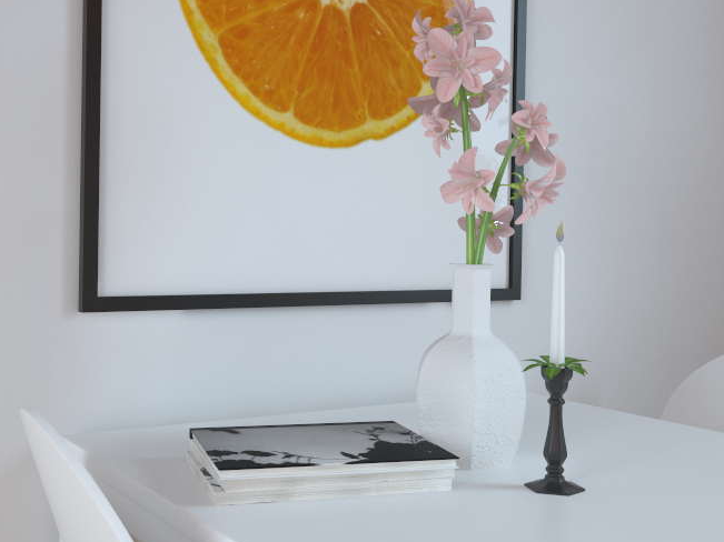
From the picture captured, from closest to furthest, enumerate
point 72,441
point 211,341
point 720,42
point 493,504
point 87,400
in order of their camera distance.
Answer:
point 493,504 → point 72,441 → point 87,400 → point 211,341 → point 720,42

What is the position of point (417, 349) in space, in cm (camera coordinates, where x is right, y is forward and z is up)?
(9, 167, -13)

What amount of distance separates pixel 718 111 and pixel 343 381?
1059 millimetres

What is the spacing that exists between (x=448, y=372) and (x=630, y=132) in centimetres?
96

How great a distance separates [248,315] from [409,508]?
558 millimetres

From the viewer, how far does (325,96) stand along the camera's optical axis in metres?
1.53

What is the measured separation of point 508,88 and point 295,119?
44cm

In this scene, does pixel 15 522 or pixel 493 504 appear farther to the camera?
pixel 15 522

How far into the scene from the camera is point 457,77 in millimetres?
1195

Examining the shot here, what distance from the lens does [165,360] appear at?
55.5 inches

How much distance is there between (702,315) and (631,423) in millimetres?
686

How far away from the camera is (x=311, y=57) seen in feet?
4.97

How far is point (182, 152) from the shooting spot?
140cm

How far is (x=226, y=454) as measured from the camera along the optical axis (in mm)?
1035

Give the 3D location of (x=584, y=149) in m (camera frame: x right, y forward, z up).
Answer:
(0.42, 1.87, 0.23)

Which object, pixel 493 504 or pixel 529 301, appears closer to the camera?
pixel 493 504

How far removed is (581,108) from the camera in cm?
186

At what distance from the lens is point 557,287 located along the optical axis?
3.54 feet

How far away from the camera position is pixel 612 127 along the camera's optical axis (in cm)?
191

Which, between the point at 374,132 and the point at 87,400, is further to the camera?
the point at 374,132

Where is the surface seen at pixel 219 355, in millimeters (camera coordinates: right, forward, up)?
(-211, 1458, -126)

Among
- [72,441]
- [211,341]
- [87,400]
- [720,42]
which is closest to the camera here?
[72,441]

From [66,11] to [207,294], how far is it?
0.44m
